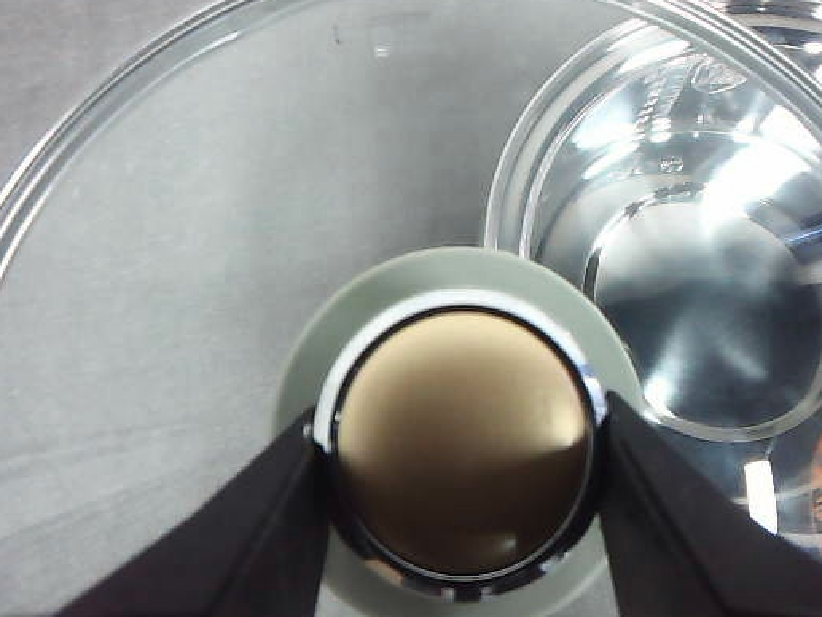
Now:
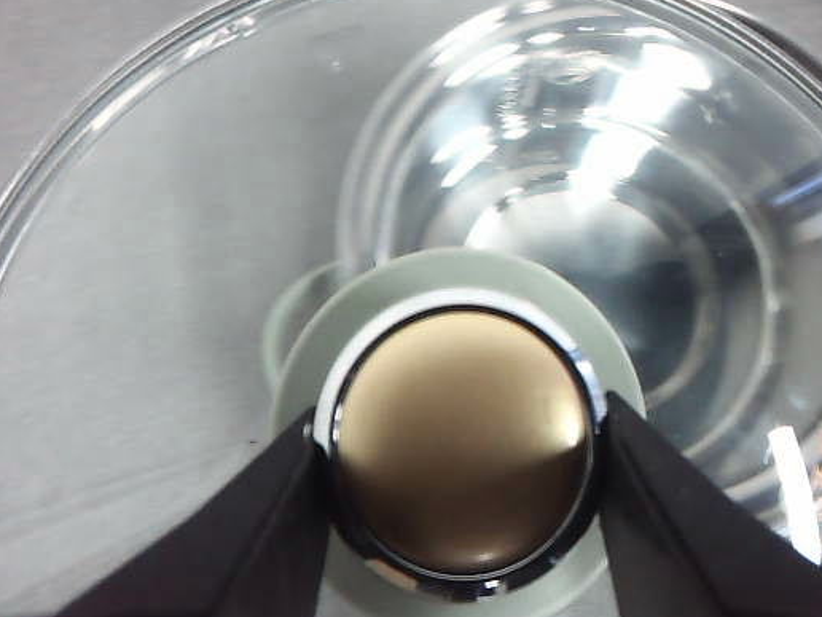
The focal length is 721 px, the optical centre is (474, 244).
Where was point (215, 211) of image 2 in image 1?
[340, 192]
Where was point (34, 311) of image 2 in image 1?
[165, 272]
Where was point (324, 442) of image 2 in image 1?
on the gripper
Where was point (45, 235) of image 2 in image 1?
[180, 200]
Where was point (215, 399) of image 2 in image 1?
hidden
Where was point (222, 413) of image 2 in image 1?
hidden
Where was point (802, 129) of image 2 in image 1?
out of view
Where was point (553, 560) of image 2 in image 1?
moved
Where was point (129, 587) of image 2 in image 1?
on the gripper
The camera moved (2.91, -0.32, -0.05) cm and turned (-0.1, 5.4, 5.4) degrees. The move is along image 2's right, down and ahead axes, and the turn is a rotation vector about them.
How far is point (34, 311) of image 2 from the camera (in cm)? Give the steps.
Same point in image 1: (165, 272)
Lens distortion: small
With the camera's turn undone = (165, 272) rotated by (0.1, -5.4, -5.4) degrees = (85, 306)
Disparity in x = 85 - 34 = 51 px
Pixels from centre = 85 - 474 = -389 px
Depth = (focal length * move right - pixels from centre * move ahead) / disparity = (721 * 2.91 - (-389) * (-0.05)) / 51 = (2098.11 - 19.45) / 51 = 2078.66 / 51 = 40.8 cm
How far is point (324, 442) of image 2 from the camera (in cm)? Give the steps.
Same point in image 1: it moves with the camera, so can't triangulate
Depth: about 10.9 cm
